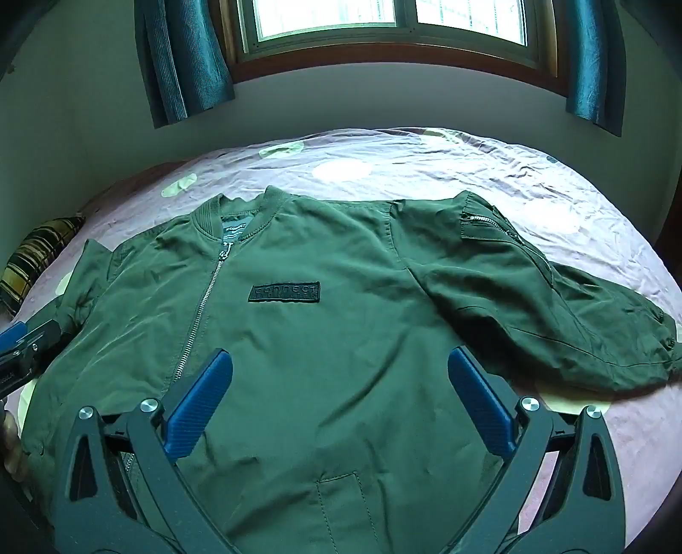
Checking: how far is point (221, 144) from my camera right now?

72.4 cm.

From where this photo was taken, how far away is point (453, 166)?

42.9 cm.

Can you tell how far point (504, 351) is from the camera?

15.6 cm.

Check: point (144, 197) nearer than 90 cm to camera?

Yes.

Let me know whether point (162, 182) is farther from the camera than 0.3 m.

Yes.

